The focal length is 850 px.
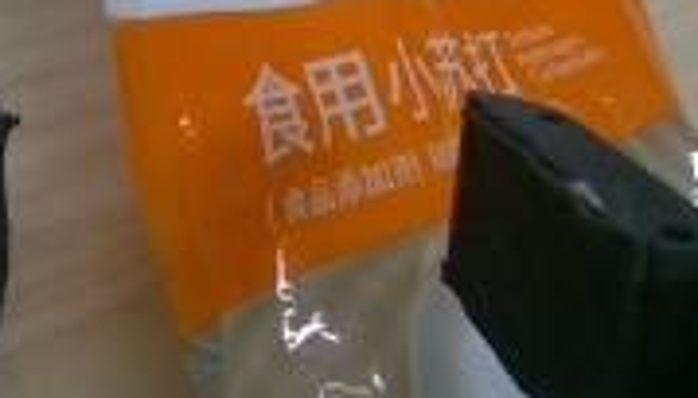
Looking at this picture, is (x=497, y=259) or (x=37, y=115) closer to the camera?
(x=497, y=259)

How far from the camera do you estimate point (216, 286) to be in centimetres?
10.8

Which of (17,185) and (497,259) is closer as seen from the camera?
(497,259)

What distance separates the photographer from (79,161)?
12.6cm

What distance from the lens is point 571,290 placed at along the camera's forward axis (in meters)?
0.086

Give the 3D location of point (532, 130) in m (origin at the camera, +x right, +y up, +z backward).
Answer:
(0.019, 0.007, -0.095)

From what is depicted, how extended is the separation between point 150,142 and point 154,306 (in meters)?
0.031

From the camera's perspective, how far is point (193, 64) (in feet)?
0.358

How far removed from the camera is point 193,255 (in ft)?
0.350

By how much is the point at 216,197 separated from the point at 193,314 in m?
0.015

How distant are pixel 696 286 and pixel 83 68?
9.4 cm

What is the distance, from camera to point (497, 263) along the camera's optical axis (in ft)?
0.317

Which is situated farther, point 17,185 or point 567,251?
point 17,185

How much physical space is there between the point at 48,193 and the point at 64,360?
2.5cm

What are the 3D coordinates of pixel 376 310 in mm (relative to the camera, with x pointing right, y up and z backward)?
(3, -15, -119)

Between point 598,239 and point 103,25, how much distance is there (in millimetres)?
92

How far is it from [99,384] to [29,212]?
26 mm

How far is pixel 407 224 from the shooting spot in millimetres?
115

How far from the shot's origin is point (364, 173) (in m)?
0.127

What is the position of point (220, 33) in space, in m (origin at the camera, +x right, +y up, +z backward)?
(-0.017, 0.022, -0.113)

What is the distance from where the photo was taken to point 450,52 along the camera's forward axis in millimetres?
149
